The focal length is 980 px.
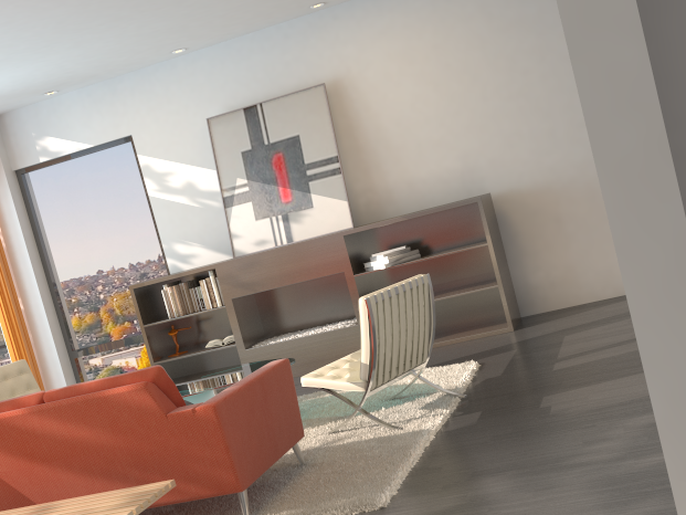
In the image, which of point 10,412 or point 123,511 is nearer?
point 123,511

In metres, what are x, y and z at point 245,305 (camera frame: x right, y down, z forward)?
(-0.87, 0.43, 8.84)

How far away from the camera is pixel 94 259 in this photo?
1008cm

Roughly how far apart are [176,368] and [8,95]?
2.99m

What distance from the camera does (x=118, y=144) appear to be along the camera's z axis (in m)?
9.81

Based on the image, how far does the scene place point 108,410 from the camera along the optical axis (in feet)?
14.9

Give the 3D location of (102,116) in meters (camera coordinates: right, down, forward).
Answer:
(-2.37, -1.38, 9.77)

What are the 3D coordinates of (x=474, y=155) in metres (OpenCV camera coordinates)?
(1.18, -0.91, 8.77)

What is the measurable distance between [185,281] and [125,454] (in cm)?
503

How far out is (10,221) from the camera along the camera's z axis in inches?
396

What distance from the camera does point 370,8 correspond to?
888 cm

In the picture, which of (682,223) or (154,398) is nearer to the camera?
(682,223)

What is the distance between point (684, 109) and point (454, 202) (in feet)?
14.8

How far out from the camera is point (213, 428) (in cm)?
445

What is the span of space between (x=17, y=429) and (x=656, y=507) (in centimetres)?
296

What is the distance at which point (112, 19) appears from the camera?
7451 millimetres

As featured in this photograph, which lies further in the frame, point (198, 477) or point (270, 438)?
point (270, 438)

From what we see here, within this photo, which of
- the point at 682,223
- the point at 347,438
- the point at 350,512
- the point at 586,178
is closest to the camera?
the point at 682,223

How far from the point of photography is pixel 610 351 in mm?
6359

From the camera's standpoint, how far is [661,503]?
139 inches

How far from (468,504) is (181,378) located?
341 cm

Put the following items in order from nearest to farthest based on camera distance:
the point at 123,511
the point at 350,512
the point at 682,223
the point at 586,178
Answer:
the point at 682,223 → the point at 123,511 → the point at 350,512 → the point at 586,178

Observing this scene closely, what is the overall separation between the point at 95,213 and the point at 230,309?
2077 millimetres
